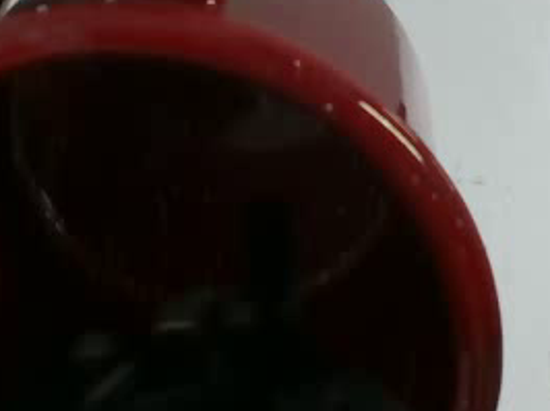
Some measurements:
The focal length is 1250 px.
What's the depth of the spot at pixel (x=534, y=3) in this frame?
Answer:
About 64.9 cm.
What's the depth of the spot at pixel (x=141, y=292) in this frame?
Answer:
About 23.4 cm.
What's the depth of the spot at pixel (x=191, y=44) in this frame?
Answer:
About 14.0 cm.
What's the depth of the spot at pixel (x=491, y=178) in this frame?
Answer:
About 57.7 cm.
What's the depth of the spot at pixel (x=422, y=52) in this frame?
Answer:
About 59.4 cm.
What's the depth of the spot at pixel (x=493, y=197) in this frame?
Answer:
About 57.3 cm.
